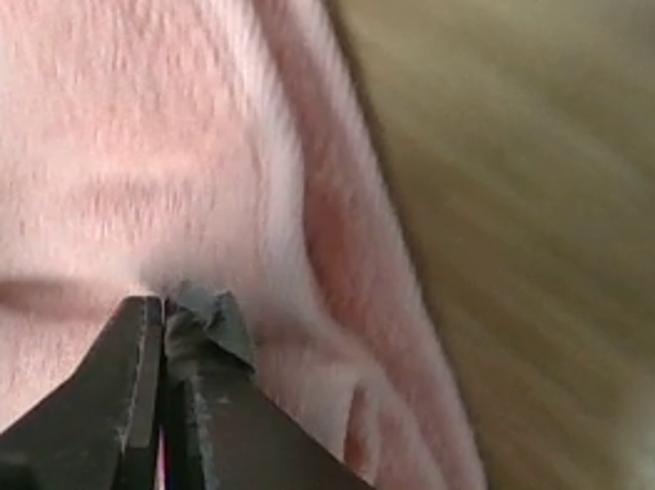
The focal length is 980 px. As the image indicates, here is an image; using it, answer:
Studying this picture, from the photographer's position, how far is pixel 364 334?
0.136m

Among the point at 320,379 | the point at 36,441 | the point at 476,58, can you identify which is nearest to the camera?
the point at 36,441

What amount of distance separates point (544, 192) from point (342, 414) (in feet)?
0.135

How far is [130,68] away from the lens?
13.9 centimetres

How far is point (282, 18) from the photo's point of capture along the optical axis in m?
0.123

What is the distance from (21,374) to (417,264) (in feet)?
0.290

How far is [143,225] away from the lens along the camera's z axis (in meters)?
0.146

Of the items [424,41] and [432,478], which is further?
[432,478]

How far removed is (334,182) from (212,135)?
0.018 metres

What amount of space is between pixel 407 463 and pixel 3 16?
0.302ft

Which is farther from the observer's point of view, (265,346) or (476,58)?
(265,346)

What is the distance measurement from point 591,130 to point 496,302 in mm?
29

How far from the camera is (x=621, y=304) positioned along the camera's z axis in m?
0.111

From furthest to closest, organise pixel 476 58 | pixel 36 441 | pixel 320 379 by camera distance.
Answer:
pixel 320 379 → pixel 476 58 → pixel 36 441

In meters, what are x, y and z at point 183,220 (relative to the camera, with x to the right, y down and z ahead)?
(-0.021, -0.004, 0.140)

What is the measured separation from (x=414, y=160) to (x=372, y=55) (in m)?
0.014

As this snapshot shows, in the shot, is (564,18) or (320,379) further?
(320,379)

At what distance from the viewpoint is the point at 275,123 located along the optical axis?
0.125 m

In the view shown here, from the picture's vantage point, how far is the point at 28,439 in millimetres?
87

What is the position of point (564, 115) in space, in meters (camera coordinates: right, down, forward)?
(0.024, -0.013, 0.105)

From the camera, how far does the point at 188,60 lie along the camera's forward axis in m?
0.132

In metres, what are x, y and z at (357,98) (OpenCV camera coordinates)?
(0.004, -0.019, 0.126)

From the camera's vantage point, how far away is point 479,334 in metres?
0.129
